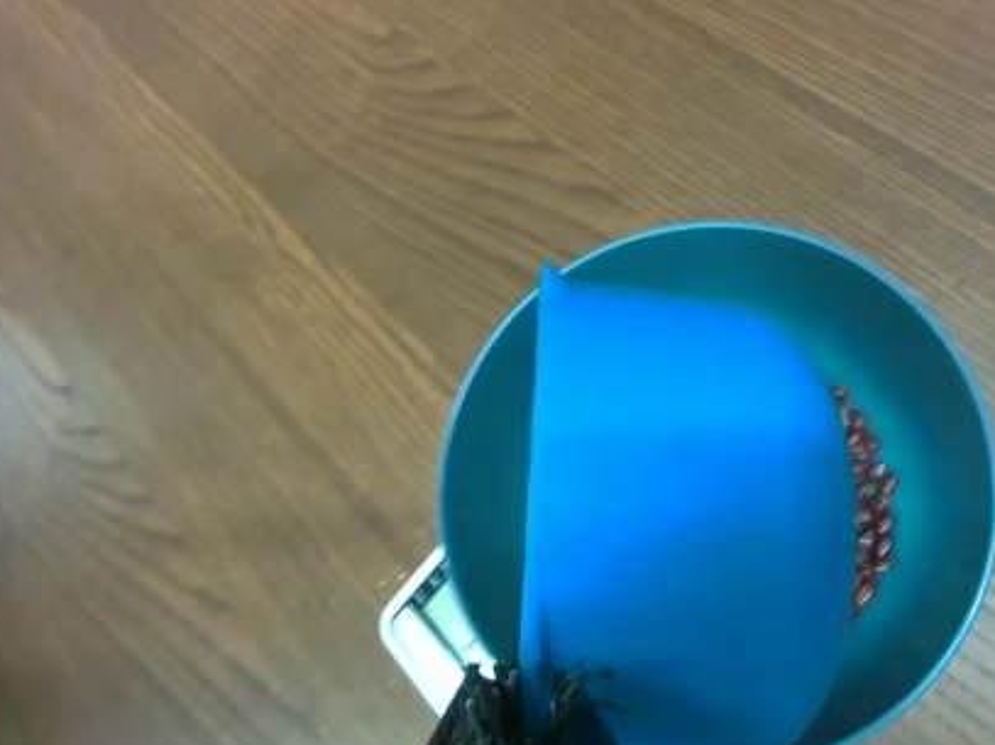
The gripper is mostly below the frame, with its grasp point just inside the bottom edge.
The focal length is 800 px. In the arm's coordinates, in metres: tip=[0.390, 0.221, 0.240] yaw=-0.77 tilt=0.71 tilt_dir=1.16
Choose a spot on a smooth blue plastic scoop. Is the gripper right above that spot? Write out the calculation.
Smooth blue plastic scoop: pixel (688, 572)
Spot straight below the gripper: (721, 648)
Error right in the picture ~ 0.017 m, ignoring height (the point only appears left of the landing spot because of the viewpoint)
Error up in the picture ~ 0.018 m
Picture right, in the arm's axes = (cos(yaw), sin(yaw)) = (cos(-0.77), sin(-0.77)) = (0.718, -0.696)
Picture up, in the arm's axes = (-sin(yaw), cos(yaw)) = (0.696, 0.718)
Move = error right * picture right + error up * picture up = 0.017 * (0.718, -0.696) + 0.018 * (0.696, 0.718) = (0.025, 0.001) m
Target = tip + move = (0.390, 0.221) + (0.025, 0.001) = (0.415, 0.222) m
Length of the move = sqrt(0.025**2 + 0.001**2) = 0.025 m
Lined up (within 0.02 m)? 0.025 >= 0.02, so no
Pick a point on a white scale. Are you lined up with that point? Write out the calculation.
White scale: pixel (433, 643)
Spot straight below the gripper: (721, 648)
Error right in the picture ~ -0.122 m
Error up in the picture ~ 0.000 m
Picture right, in the arm's axes = (cos(yaw), sin(yaw)) = (cos(-0.77), sin(-0.77)) = (0.718, -0.696)
Picture up, in the arm's axes = (-sin(yaw), cos(yaw)) = (0.696, 0.718)
Move = error right * picture right + error up * picture up = -0.122 * (0.718, -0.696) + 0.000 * (0.696, 0.718) = (-0.088, 0.085) m
Target = tip + move = (0.390, 0.221) + (-0.088, 0.085) = (0.302, 0.306) m
Length of the move = sqrt((-0.088)**2 + 0.085**2) = 0.122 m
Lined up (within 0.02 m)? 0.122 >= 0.02, so no
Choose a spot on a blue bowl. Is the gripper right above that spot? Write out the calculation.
Blue bowl: pixel (873, 338)
Spot straight below the gripper: (721, 648)
Error right in the picture ~ 0.060 m
Error up in the picture ~ 0.102 m
Picture right, in the arm's axes = (cos(yaw), sin(yaw)) = (cos(-0.77), sin(-0.77)) = (0.718, -0.696)
Picture up, in the arm's axes = (-sin(yaw), cos(yaw)) = (0.696, 0.718)
Move = error right * picture right + error up * picture up = 0.060 * (0.718, -0.696) + 0.102 * (0.696, 0.718) = (0.114, 0.031) m
Target = tip + move = (0.390, 0.221) + (0.114, 0.031) = (0.504, 0.252) m
Length of the move = sqrt(0.114**2 + 0.031**2) = 0.118 m
Lined up (within 0.02 m)? 0.118 >= 0.02, so no
